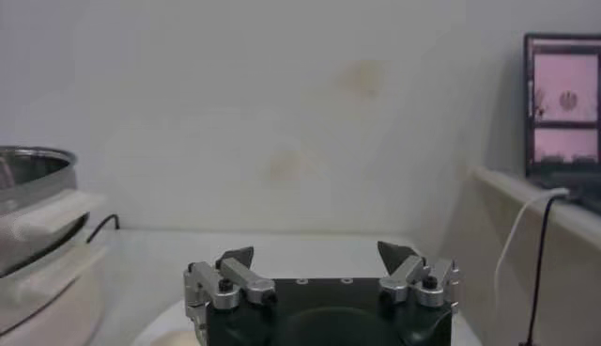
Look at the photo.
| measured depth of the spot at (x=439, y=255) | 678 mm. |
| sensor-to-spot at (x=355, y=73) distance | 566 mm. |
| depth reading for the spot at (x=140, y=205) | 636 mm. |
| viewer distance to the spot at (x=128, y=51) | 549 mm. |
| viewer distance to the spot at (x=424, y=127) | 597 mm. |
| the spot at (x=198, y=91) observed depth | 571 mm. |
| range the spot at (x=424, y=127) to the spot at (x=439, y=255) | 287 mm. |
